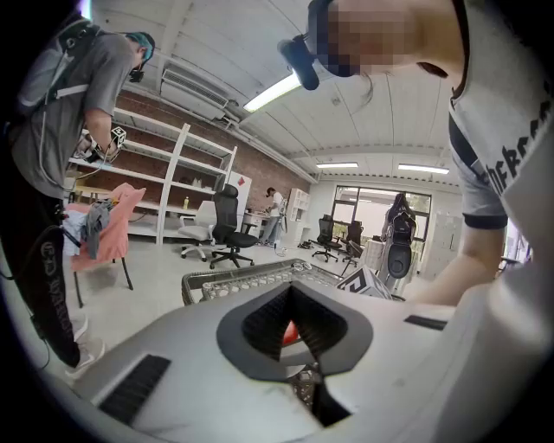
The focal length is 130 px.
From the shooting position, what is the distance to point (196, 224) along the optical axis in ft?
6.24

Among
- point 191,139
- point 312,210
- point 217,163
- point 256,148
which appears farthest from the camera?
point 312,210

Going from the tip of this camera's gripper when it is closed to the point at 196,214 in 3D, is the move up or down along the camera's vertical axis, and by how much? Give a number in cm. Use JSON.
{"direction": "up", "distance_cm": 12.6}

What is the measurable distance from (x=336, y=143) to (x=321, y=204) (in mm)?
2473

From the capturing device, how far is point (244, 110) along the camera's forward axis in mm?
2094

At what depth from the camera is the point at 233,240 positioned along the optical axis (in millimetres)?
1511

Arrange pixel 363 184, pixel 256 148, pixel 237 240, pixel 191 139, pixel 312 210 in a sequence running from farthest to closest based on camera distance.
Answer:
pixel 312 210, pixel 363 184, pixel 256 148, pixel 191 139, pixel 237 240

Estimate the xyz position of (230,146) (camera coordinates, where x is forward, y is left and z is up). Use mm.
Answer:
(2691, 1214, 1685)

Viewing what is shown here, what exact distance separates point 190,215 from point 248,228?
1.04 meters

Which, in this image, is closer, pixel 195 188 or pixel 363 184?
pixel 195 188

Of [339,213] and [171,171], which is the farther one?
[339,213]

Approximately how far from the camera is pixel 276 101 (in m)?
1.64

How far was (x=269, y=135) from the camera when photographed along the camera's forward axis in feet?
9.89

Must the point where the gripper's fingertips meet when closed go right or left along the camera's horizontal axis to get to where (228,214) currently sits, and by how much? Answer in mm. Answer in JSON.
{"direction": "left", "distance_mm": 799}

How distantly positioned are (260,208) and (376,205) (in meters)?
3.78

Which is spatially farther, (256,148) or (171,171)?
(256,148)

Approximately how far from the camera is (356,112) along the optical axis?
158.3 cm

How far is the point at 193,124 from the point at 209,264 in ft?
8.85

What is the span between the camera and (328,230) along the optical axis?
125.76 inches

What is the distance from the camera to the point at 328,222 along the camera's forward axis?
323.0cm

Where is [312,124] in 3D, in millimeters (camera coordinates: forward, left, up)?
(2238, -588, 1899)

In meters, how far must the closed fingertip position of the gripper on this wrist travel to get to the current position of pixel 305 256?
3.02

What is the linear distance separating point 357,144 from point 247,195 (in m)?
2.69

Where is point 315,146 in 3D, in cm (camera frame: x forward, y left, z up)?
(307.7, -85.3, 187.6)

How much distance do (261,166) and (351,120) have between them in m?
2.43

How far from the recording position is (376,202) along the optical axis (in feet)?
12.49

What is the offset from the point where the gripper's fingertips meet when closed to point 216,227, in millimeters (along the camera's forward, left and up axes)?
(1464, 860, -57)
